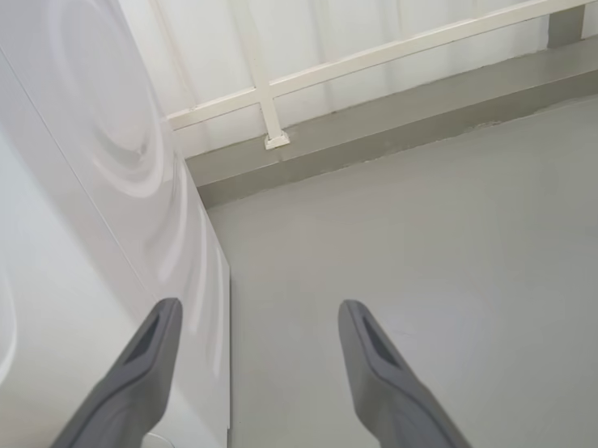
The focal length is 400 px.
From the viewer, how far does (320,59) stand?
120.2cm

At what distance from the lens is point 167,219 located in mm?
522

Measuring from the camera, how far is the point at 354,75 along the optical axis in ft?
4.224

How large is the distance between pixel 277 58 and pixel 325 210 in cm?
48.3

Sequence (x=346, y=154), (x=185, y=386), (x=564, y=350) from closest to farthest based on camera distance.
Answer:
(x=185, y=386) < (x=564, y=350) < (x=346, y=154)

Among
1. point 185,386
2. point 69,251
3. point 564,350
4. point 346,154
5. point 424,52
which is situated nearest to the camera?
point 69,251

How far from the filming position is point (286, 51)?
1177 millimetres

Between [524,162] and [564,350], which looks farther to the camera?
[524,162]

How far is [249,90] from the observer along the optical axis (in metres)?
1.153

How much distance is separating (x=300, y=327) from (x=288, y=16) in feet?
2.820

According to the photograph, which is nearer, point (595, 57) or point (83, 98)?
point (83, 98)

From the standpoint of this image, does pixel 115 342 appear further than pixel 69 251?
Yes

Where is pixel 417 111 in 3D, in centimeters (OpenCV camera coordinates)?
(31.0, -30.0, 116.9)

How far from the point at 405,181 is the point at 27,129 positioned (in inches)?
34.16

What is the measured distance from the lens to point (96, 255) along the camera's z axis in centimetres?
31.3

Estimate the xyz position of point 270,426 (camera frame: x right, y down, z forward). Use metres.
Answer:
(-0.040, 0.286, 0.530)

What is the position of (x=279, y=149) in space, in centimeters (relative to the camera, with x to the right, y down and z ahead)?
(-6.3, -21.3, 118.6)

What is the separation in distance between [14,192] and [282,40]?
3.361ft

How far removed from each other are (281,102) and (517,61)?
697 millimetres

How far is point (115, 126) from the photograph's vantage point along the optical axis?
0.436 meters

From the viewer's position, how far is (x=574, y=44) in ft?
4.260

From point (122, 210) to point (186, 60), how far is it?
87.3 centimetres

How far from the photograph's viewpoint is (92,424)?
64 millimetres
